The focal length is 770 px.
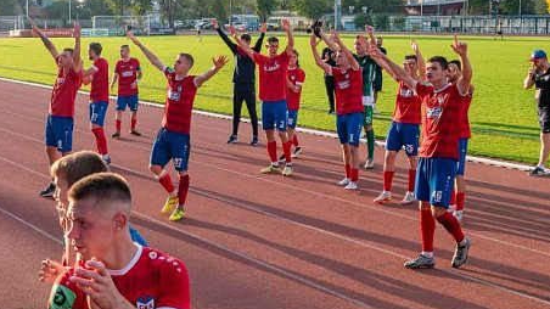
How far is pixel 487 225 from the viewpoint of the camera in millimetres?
10622

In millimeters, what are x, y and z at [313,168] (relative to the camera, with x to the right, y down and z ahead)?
(714, 260, 14497)

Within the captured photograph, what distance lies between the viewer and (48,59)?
44.0 m

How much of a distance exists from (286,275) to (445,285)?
168 centimetres

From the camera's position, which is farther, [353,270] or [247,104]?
[247,104]

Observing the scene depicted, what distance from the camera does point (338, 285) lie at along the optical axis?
8.14 m

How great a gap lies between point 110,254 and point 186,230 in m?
7.09

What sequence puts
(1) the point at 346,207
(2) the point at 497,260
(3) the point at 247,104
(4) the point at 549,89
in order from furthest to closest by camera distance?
(3) the point at 247,104
(4) the point at 549,89
(1) the point at 346,207
(2) the point at 497,260

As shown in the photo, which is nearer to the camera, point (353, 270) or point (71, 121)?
point (353, 270)

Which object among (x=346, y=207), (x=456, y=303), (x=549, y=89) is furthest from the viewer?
(x=549, y=89)

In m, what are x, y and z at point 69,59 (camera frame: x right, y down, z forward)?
(-3.10, -1.44, 11.52)

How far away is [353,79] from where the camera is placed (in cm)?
1240

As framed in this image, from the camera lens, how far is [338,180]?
43.9 feet

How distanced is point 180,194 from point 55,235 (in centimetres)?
183

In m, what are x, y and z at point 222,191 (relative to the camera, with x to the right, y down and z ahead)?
(-0.86, 0.60, 12.53)

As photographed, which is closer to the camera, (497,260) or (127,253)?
(127,253)

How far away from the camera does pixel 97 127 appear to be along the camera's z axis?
14.3m

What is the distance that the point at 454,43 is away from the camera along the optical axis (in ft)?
25.5

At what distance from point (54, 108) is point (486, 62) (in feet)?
97.6

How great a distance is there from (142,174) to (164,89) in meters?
14.9

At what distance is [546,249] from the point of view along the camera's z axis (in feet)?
31.2

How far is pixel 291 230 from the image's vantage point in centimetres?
1020

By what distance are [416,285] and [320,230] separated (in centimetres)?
224
